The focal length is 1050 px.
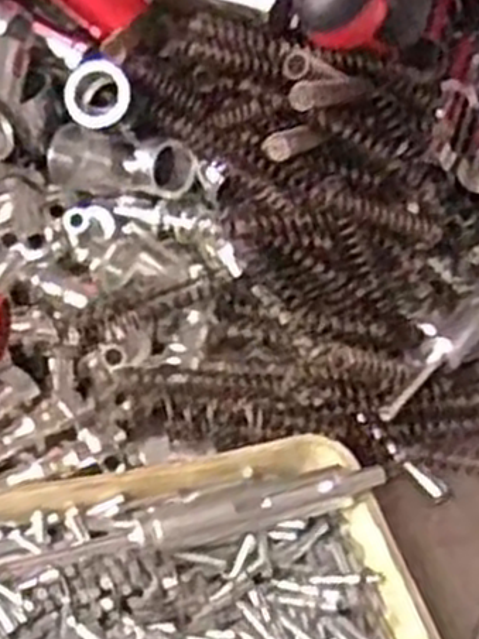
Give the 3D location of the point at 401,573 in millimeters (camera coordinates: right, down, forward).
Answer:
(63, 99, 416)

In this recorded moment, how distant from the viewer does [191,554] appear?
42.3 centimetres

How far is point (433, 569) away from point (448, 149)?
0.672 ft

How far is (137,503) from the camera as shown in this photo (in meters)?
0.433

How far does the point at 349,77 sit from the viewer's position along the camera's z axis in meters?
0.518

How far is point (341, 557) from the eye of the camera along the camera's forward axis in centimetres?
43.7

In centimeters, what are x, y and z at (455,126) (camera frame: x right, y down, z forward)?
(10.5, -9.5, 54.1)

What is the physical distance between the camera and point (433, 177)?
0.537 m

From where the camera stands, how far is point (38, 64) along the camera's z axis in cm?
51.5

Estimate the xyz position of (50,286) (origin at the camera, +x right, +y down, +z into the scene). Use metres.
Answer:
(-0.087, -0.015, 0.477)

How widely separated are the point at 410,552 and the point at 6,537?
0.590 ft

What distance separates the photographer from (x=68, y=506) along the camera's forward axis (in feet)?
1.390

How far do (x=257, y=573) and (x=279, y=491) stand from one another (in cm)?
3.6

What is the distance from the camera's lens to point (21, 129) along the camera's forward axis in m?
0.512

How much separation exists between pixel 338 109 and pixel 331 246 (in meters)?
0.065

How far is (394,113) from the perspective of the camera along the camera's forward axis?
1.746ft
